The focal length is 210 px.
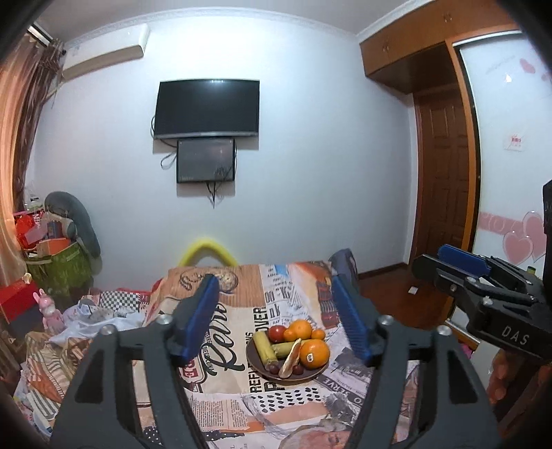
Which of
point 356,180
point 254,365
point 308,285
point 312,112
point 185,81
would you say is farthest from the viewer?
point 356,180

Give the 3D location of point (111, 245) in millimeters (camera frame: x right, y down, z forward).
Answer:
(-1241, 169, 1235)

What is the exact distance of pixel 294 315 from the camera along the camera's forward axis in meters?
0.600

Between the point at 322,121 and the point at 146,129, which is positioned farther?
the point at 322,121

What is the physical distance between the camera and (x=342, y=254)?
64.44 inches

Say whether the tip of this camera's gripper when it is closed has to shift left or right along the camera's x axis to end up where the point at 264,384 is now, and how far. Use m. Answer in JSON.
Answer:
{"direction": "left", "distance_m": 0.025}

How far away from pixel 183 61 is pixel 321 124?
121.1cm

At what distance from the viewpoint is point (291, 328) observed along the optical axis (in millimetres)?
489

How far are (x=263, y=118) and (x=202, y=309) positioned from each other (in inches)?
61.14

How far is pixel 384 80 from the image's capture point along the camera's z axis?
1572 mm

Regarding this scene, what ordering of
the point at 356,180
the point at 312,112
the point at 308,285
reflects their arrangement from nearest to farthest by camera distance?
1. the point at 308,285
2. the point at 312,112
3. the point at 356,180

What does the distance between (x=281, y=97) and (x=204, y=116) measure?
60.7cm

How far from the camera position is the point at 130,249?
129.2 cm

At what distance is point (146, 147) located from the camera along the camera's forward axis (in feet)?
3.974

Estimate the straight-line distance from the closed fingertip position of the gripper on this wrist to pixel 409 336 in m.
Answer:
0.087

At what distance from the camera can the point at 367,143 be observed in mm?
1715

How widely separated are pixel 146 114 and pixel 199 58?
0.579 m

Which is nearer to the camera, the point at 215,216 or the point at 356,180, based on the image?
the point at 215,216

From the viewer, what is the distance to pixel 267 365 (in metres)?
0.371

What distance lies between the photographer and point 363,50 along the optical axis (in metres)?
1.466

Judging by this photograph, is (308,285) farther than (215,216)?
No

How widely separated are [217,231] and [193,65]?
1.294 m

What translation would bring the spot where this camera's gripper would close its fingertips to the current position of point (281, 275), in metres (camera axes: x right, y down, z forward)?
(0.017, 0.168, 0.667)

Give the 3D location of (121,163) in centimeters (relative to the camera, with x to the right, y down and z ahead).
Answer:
(-110.4, -41.9, 116.9)

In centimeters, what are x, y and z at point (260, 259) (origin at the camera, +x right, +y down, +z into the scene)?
(-12.4, 28.5, 162.3)

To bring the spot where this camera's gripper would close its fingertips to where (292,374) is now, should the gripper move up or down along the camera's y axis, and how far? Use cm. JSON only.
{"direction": "down", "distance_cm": 29.1}

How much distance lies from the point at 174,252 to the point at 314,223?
3.631 feet
